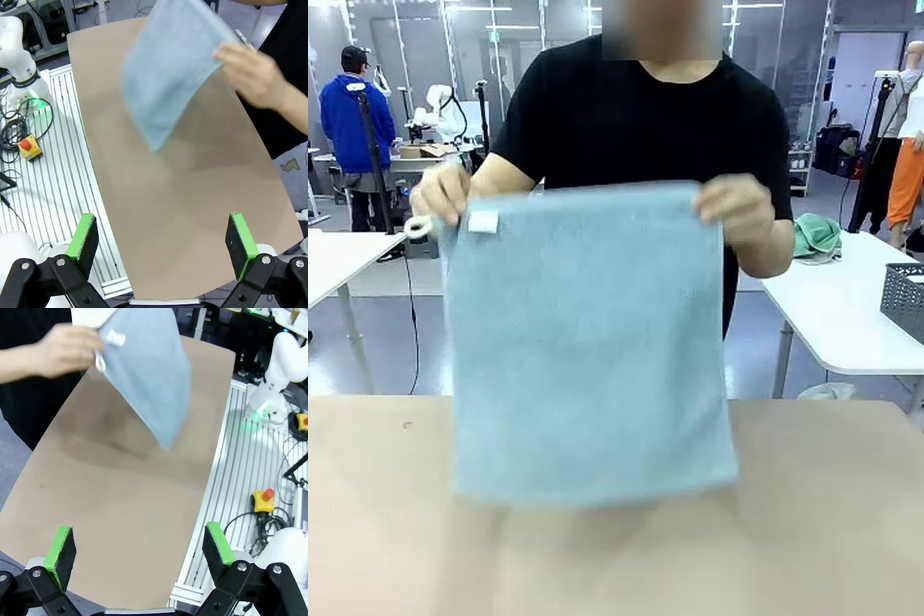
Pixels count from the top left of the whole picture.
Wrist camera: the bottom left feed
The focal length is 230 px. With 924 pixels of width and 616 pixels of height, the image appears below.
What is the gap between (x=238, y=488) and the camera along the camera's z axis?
34.99 inches

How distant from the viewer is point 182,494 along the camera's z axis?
0.716m

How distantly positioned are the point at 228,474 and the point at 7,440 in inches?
71.38

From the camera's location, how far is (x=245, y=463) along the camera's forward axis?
93.8 centimetres

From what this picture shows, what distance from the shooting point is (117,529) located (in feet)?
2.162

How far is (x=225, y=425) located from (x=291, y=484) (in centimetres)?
40.2

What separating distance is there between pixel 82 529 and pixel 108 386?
1.855 feet

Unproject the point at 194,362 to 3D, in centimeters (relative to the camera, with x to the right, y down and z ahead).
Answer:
(18.6, -45.1, 98.1)

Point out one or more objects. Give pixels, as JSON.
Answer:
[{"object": "towel", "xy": [150, 369]}]

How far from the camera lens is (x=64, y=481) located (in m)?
0.713

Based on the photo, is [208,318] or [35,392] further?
[208,318]

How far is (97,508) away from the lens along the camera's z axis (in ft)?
2.237

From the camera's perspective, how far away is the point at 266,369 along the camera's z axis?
82.92 inches

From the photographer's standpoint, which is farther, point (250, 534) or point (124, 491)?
point (250, 534)

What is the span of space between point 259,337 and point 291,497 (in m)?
1.544

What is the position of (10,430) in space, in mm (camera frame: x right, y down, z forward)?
(-1286, -288, 1800)

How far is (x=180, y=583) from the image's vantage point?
0.725 metres
